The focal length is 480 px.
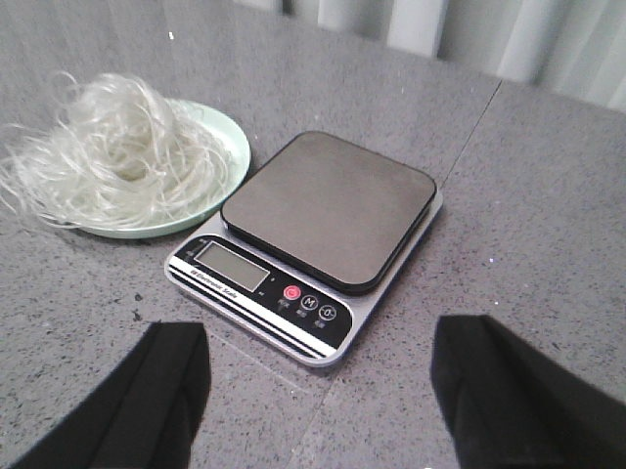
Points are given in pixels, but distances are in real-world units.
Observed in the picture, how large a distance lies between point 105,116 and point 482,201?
0.338 meters

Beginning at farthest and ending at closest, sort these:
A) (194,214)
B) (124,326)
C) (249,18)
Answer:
(249,18)
(194,214)
(124,326)

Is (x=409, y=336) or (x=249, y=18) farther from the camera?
(x=249, y=18)

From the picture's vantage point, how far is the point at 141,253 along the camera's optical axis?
39.0 centimetres

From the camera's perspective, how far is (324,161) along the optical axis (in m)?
0.424

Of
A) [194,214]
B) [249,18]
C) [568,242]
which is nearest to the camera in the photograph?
[194,214]

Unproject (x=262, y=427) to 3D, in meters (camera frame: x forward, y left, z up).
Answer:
(0.299, 0.029, -0.126)

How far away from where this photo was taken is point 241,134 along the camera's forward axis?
0.473 metres

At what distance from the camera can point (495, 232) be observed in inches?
16.84

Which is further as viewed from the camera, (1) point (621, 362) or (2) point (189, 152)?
(2) point (189, 152)

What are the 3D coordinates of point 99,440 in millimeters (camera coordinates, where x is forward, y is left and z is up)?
(72, 31, -32)

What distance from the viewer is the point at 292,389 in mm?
316

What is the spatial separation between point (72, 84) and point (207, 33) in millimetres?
198

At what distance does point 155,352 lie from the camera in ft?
0.312

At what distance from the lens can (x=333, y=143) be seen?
0.442m

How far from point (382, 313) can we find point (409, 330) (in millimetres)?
23

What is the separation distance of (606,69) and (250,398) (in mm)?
557

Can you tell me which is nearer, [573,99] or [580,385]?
[580,385]

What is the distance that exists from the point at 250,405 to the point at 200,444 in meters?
0.037

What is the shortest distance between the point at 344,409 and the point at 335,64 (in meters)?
0.454

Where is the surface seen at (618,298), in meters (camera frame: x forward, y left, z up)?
(0.383, -0.243, -0.059)

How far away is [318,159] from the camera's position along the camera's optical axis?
426 millimetres

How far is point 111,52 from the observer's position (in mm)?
618
